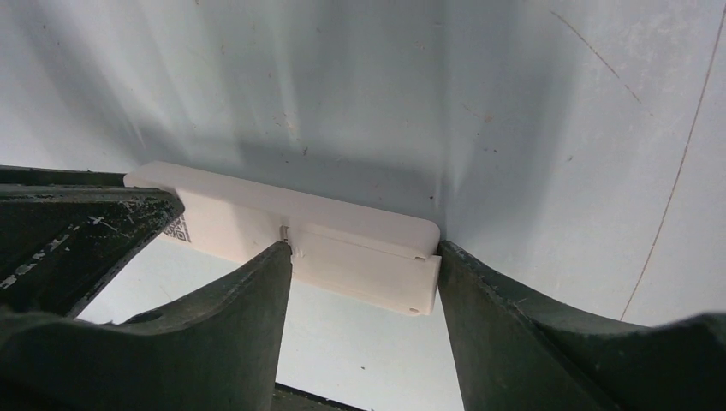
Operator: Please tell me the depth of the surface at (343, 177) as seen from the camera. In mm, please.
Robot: 128 mm
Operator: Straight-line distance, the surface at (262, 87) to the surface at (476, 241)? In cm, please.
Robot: 8.8 cm
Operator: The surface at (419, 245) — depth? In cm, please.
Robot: 11.6 cm
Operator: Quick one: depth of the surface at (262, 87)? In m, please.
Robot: 0.120 m
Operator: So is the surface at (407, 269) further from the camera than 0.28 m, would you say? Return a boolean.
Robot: False
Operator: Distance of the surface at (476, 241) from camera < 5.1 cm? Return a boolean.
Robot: False
